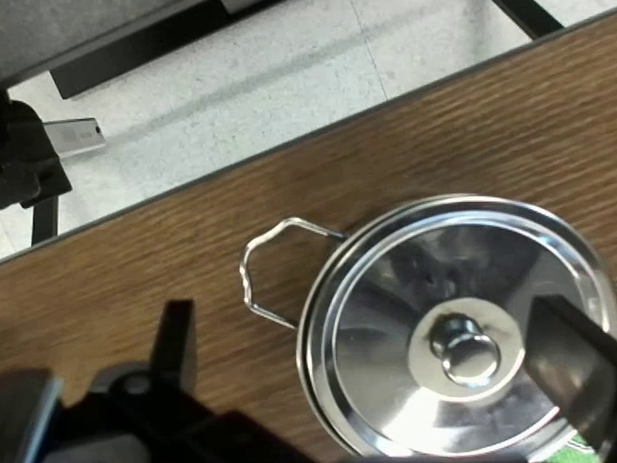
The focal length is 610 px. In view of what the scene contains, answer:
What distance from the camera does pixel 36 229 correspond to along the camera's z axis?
0.867 metres

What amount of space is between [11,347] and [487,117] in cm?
19.7

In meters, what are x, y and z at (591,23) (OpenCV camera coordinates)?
(0.094, -0.069, 0.216)

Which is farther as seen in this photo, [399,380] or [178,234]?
[178,234]

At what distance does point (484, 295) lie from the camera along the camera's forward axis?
0.643ft

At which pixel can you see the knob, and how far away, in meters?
(469,356), 0.193 meters

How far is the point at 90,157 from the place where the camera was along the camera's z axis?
0.859m

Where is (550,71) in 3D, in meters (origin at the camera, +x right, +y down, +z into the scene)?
(0.081, -0.054, 0.218)

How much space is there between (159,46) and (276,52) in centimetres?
16.1

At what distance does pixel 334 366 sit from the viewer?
201 mm

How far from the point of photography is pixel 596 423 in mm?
136

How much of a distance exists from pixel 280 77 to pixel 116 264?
64.9 centimetres

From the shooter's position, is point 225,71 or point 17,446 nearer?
point 17,446

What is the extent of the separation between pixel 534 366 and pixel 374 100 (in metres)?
0.710

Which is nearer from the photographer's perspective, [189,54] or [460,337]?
[460,337]

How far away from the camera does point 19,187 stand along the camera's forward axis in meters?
0.227

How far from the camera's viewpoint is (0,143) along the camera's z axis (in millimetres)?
223

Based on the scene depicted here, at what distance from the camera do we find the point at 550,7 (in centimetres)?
84.1
